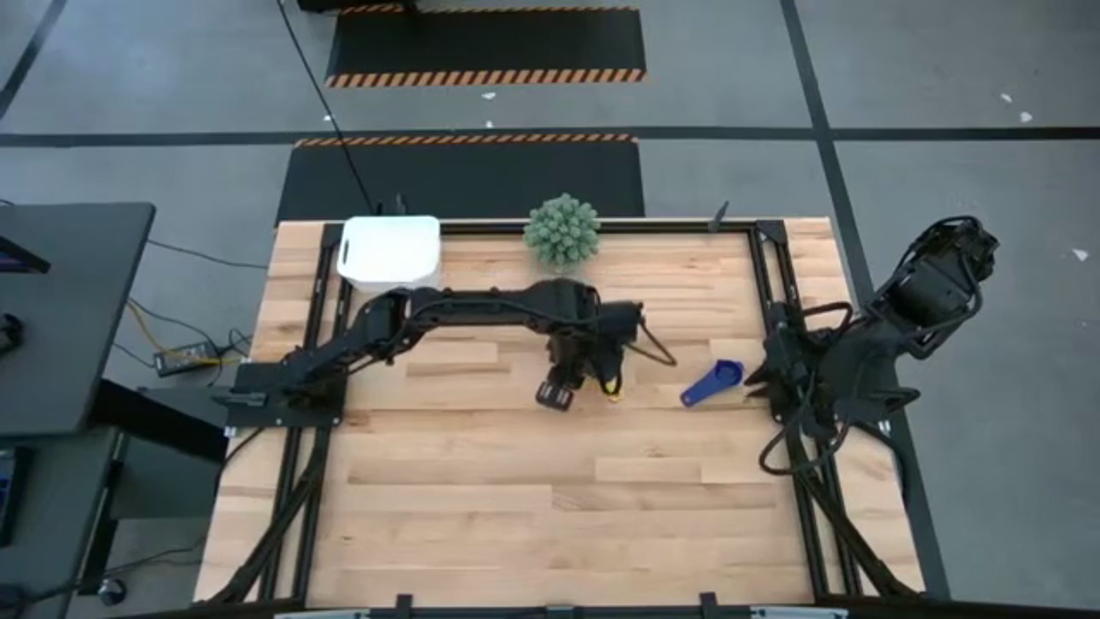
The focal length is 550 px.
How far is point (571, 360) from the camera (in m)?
0.855
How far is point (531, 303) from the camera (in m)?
0.737
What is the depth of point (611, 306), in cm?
79.0
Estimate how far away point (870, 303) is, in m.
0.587
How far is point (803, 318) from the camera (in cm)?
73.2
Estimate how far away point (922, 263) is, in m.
0.574
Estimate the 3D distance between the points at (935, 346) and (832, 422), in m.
0.146
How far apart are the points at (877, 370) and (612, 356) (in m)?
0.390
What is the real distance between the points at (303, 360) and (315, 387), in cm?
5.0
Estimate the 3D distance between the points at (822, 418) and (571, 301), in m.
0.338
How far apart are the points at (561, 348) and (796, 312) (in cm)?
33.1
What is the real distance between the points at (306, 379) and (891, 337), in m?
0.815
